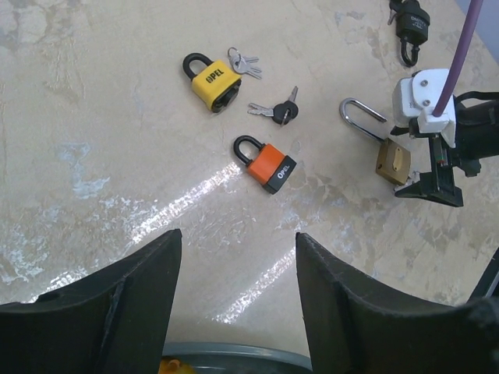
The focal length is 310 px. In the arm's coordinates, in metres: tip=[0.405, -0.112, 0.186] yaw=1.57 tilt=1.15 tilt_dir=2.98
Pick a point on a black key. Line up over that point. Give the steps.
Black key: at (288, 107)
Where the gripper would land: (187, 258)
Offset right in the image: about 0.111 m
Offset up in the image: about 0.185 m
Image right, in the arm's axes = (cos(yaw), sin(yaw)) = (cos(1.57), sin(1.57)) = (0.001, 1.000)
Image up, in the arm's axes = (-sin(yaw), cos(yaw)) = (-1.000, 0.001)
Move = offset right * image right + offset up * image up = 0.111 * (0.001, 1.000) + 0.185 * (-1.000, 0.001) = (-0.185, 0.111) m
Goal = tip + move = (0.405, -0.112) + (-0.185, 0.111) = (0.220, -0.001) m
Distance to move = sqrt((-0.185)^2 + 0.111^2) = 0.216 m
Already lined up (within 0.02 m)? 0.216 >= 0.02, so no
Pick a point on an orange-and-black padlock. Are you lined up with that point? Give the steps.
Orange-and-black padlock: at (270, 167)
Where the gripper would land: (187, 258)
Offset right in the image: about 0.083 m
Offset up in the image: about 0.099 m
Image right, in the arm's axes = (cos(yaw), sin(yaw)) = (cos(1.57), sin(1.57)) = (0.001, 1.000)
Image up, in the arm's axes = (-sin(yaw), cos(yaw)) = (-1.000, 0.001)
Move = offset right * image right + offset up * image up = 0.083 * (0.001, 1.000) + 0.099 * (-1.000, 0.001) = (-0.099, 0.083) m
Goal = tip + move = (0.405, -0.112) + (-0.099, 0.083) = (0.306, -0.029) m
Distance to move = sqrt((-0.099)^2 + 0.083^2) = 0.129 m
Lined up (within 0.02 m)? 0.129 >= 0.02, so no
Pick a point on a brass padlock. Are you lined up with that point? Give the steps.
Brass padlock: at (394, 157)
Where the gripper would land: (187, 258)
Offset right in the image: about 0.272 m
Offset up in the image: about 0.140 m
Image right, in the arm's axes = (cos(yaw), sin(yaw)) = (cos(1.57), sin(1.57)) = (0.001, 1.000)
Image up, in the arm's axes = (-sin(yaw), cos(yaw)) = (-1.000, 0.001)
Move = offset right * image right + offset up * image up = 0.272 * (0.001, 1.000) + 0.140 * (-1.000, 0.001) = (-0.140, 0.272) m
Goal = tip + move = (0.405, -0.112) + (-0.140, 0.272) = (0.265, 0.160) m
Distance to move = sqrt((-0.140)^2 + 0.272^2) = 0.306 m
Lined up (within 0.02 m)? 0.306 >= 0.02, so no
